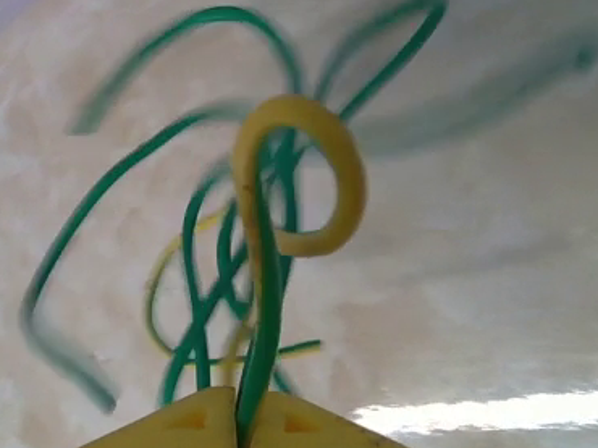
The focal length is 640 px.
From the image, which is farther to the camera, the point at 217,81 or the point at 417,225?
the point at 217,81

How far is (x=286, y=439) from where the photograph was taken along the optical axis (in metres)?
0.077

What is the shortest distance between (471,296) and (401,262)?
2.0 centimetres

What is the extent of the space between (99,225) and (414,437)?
134 millimetres

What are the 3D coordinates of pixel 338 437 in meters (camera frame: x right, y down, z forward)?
(0.005, 0.025, 0.078)

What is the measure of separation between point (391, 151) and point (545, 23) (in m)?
0.048

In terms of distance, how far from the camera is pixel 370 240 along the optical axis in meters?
0.180

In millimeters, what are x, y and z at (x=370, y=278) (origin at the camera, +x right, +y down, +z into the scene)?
(20, 15, 183)

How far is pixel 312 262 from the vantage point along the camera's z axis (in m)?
0.192

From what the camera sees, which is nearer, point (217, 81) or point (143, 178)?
point (217, 81)

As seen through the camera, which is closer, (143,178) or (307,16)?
(307,16)

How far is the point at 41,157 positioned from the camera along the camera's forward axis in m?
0.249

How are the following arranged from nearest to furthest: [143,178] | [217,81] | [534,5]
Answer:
[534,5] < [217,81] < [143,178]

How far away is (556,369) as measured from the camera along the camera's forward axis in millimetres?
162

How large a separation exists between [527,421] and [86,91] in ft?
0.578

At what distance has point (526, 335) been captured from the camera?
164mm

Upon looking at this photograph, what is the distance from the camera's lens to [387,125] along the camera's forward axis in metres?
0.168

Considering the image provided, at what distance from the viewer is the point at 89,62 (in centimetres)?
22.0

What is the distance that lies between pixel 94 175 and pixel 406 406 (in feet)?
0.447

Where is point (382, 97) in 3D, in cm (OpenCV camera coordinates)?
(2.1, -3.3, 16.7)

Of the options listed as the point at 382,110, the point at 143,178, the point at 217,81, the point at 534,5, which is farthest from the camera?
the point at 143,178

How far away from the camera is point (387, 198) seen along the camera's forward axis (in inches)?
6.84

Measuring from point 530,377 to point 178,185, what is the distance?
4.73 inches
